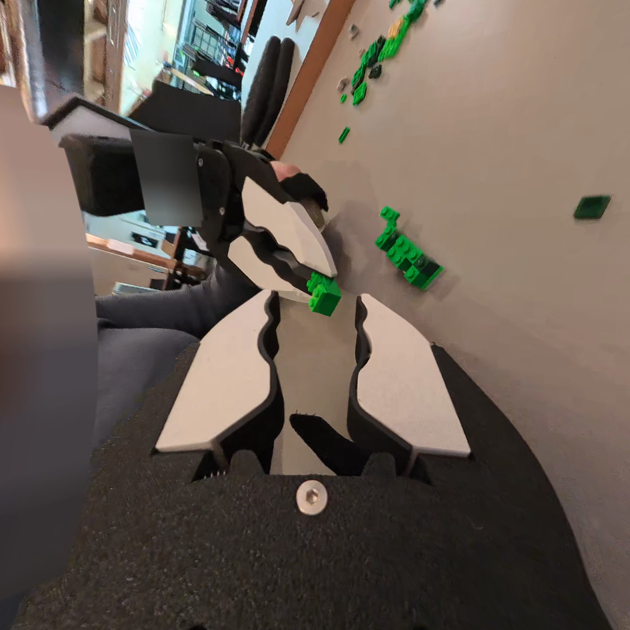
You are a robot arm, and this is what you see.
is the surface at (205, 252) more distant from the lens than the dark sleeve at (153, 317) yes
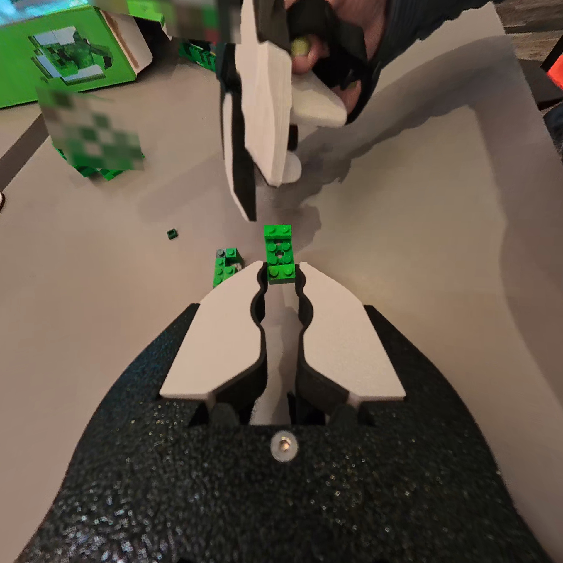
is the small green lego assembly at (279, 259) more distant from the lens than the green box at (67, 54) no
